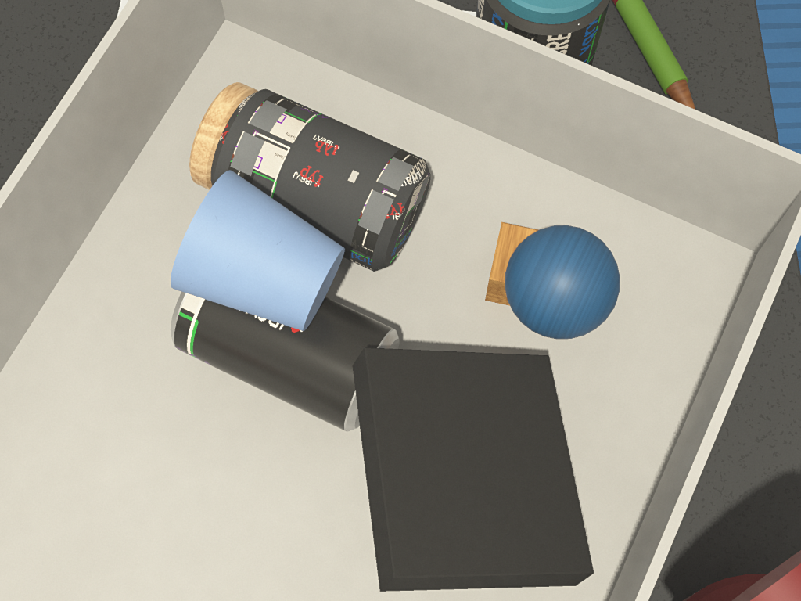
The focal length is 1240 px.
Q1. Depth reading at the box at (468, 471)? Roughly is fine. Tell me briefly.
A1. Depth: 26 inches.

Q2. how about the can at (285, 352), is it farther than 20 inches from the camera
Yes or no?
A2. Yes.

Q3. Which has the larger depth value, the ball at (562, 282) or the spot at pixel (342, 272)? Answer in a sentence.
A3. The spot at pixel (342, 272) is deeper.

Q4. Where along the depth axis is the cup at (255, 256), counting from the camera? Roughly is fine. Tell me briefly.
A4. About 26 inches.

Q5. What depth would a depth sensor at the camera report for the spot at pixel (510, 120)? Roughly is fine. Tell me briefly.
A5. 31 inches from the camera.

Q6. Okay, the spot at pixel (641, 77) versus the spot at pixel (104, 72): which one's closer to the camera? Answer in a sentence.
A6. It's the spot at pixel (104, 72).

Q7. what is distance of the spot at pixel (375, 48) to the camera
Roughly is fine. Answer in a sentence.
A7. The camera is 31 inches from the spot at pixel (375, 48).

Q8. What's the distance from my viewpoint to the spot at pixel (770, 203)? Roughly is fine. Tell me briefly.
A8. Estimated at 29 inches.

